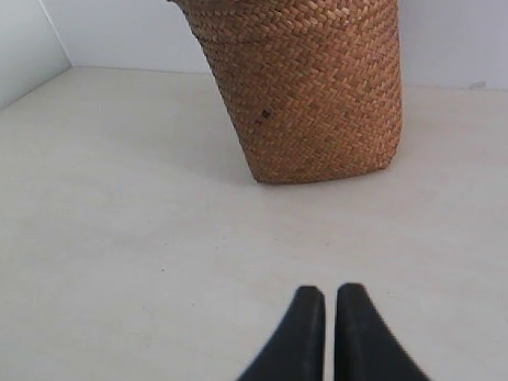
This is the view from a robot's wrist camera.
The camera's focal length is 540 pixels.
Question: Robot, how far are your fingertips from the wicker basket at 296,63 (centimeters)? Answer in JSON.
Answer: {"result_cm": 41.1}

